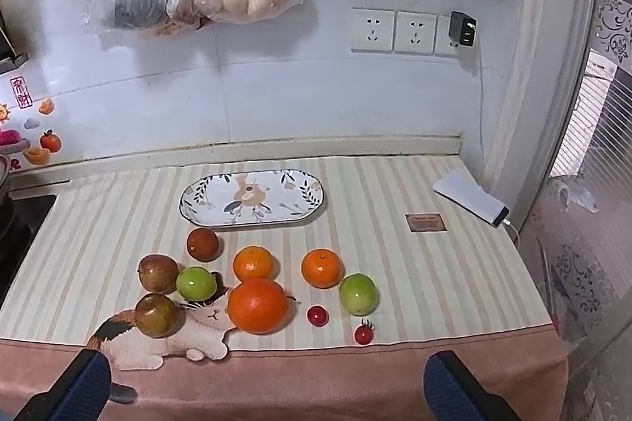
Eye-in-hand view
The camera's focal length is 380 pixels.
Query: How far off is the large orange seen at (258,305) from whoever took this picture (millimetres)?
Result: Looks like 522 millimetres.
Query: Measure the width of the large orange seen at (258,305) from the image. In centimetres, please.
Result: Something like 8.6 centimetres.
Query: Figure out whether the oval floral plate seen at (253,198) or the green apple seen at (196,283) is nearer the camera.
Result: The green apple is closer to the camera.
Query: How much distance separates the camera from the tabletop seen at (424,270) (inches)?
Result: Roughly 23.9 inches.
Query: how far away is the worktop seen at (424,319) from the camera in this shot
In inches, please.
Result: I'd say 21.2 inches.
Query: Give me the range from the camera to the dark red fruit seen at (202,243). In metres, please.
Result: 0.631 metres or so.
